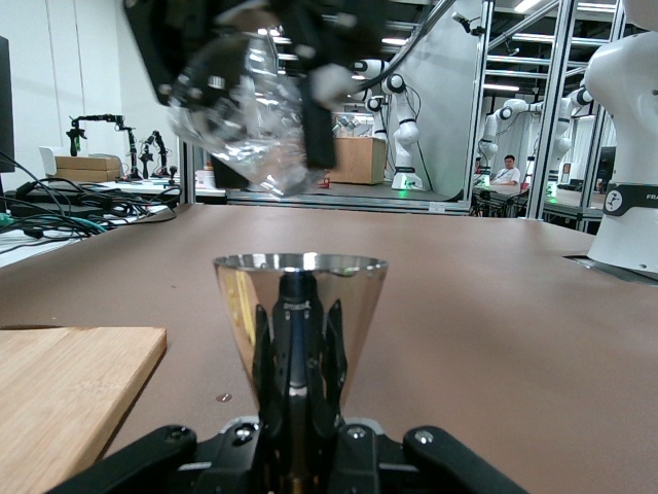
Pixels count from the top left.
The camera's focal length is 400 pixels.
The surface at <601, 277> vs the surface at <267, 150>, which is nearer the lens?
=> the surface at <267, 150>
Tell me the distance between the camera and the surface at <64, 374>. Measure in cm.
=> approx. 25.7 cm
What's the camera depth reading for the surface at <388, 360> in cm?
=> approx. 33.5 cm
The surface at <444, 458> or the surface at <124, 367>: which one is farther away from the camera?
=> the surface at <124, 367>
i need the depth for the surface at <485, 401>
Measure in cm.
=> approx. 28.3 cm
How much is the distance from the surface at <64, 374> to the surface at <601, 277> in cm?
=> approx. 73.7 cm
